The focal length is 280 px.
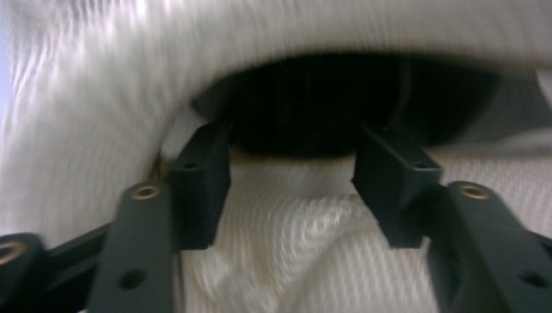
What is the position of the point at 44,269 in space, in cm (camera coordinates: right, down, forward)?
(-5.3, 2.6, 6.4)

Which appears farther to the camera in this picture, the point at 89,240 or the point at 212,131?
the point at 212,131

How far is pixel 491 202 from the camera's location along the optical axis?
0.071 meters

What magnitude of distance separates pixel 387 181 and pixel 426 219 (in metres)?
0.016

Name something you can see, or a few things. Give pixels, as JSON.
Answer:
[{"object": "bag", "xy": [345, 106]}]

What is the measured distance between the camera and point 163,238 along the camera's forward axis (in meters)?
0.061

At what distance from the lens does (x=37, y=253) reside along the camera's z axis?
0.063 meters

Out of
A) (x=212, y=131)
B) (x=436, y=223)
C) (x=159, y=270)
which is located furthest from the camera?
(x=212, y=131)

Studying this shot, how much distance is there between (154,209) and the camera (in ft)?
0.228

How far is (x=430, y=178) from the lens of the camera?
81 millimetres

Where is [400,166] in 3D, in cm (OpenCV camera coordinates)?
(3.7, 0.3, 8.3)

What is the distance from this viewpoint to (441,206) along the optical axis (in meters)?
0.076

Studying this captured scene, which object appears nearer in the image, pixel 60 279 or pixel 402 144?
pixel 60 279

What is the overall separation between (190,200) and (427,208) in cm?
7.0

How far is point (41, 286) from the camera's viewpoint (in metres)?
0.062

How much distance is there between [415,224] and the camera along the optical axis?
0.283 ft
